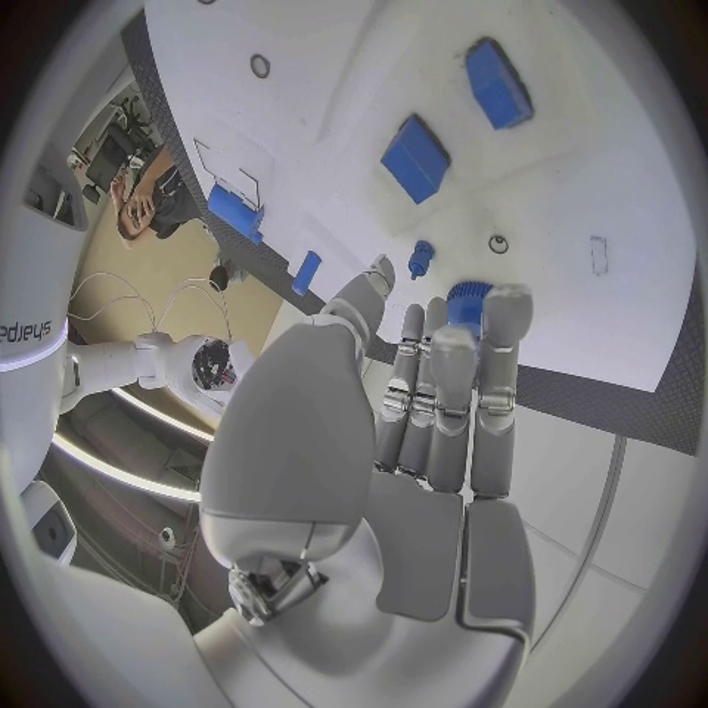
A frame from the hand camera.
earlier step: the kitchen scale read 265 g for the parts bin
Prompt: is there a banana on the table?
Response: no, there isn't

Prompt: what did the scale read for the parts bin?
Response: 265 g

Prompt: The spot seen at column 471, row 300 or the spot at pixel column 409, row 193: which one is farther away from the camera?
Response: the spot seen at column 471, row 300

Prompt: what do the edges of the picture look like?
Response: dark and rounded, like a fisheye lens

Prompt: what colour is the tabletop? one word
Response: white

